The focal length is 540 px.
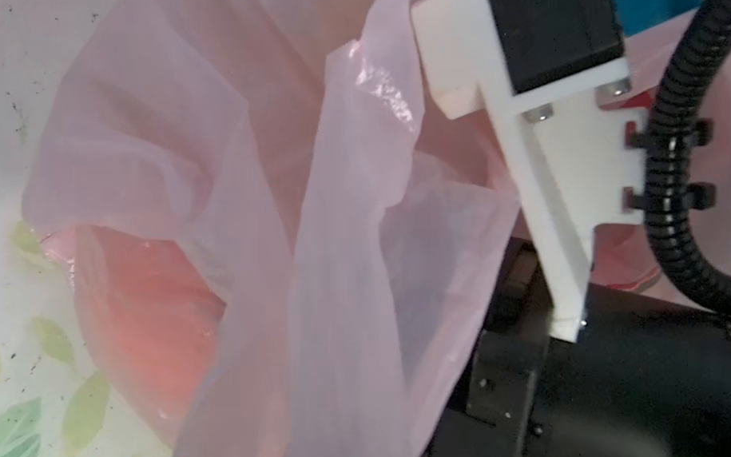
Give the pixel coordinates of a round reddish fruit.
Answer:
[148, 342]

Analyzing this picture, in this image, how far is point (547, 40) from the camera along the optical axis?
13.2 centimetres

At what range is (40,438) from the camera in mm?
227

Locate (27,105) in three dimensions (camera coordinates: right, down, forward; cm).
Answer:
(-14.7, -5.0, 22.2)

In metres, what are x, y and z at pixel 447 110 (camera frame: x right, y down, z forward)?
(0.020, -0.028, 0.141)

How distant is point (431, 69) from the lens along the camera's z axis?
0.139 meters

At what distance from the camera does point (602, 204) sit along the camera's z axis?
0.148 metres

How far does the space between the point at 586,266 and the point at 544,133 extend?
3.7 centimetres

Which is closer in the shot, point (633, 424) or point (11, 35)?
point (633, 424)

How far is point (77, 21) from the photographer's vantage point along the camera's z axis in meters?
0.224

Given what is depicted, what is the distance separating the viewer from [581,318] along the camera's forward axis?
0.516 ft

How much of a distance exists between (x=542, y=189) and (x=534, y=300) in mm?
33

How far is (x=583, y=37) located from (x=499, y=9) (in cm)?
2.0

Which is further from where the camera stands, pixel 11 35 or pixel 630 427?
pixel 11 35

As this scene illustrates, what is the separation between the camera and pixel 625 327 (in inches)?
6.23

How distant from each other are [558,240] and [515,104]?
0.119 ft

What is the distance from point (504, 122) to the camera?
5.47 inches
